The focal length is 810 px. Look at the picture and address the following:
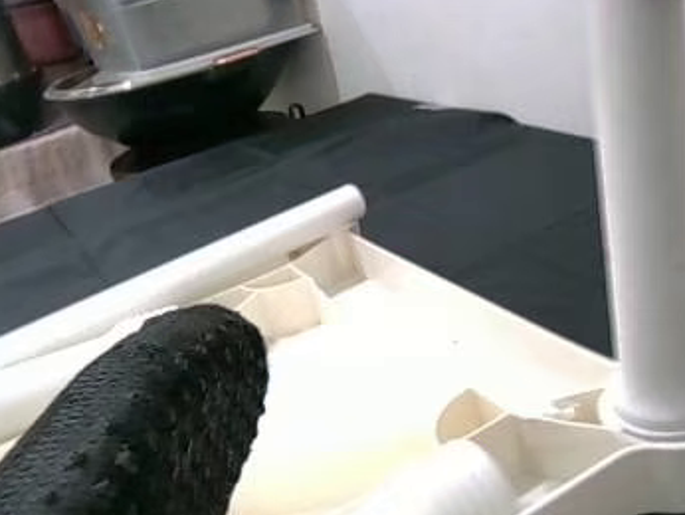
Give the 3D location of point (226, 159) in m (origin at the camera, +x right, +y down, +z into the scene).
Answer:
(-0.120, -0.104, 0.876)

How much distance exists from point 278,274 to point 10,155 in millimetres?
796

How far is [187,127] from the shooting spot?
1.025m

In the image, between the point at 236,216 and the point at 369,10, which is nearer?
the point at 236,216

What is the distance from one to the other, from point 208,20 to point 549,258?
64.0 centimetres

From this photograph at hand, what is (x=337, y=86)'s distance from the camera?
1.031 metres

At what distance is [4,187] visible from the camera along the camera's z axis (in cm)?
118.8

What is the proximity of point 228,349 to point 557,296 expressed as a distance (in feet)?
1.225

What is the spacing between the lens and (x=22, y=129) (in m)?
1.224

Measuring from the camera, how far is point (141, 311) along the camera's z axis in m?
0.496

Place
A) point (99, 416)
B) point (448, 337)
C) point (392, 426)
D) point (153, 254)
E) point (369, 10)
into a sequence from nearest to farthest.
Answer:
1. point (99, 416)
2. point (392, 426)
3. point (448, 337)
4. point (153, 254)
5. point (369, 10)

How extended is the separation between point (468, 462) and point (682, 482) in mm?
76

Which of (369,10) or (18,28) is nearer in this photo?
(369,10)

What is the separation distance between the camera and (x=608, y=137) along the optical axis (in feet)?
0.853

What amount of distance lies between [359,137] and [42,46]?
647 mm

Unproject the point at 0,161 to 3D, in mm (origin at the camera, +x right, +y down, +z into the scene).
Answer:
(-466, -133, 1181)

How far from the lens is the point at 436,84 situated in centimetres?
85.0

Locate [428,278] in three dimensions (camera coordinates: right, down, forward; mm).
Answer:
(48, 11, 444)

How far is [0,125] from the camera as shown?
1203mm

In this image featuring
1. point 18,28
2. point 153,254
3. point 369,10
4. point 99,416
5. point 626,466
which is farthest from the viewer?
point 18,28

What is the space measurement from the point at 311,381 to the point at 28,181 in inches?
35.31

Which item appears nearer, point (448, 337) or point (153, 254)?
point (448, 337)

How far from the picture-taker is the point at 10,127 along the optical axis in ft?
3.982
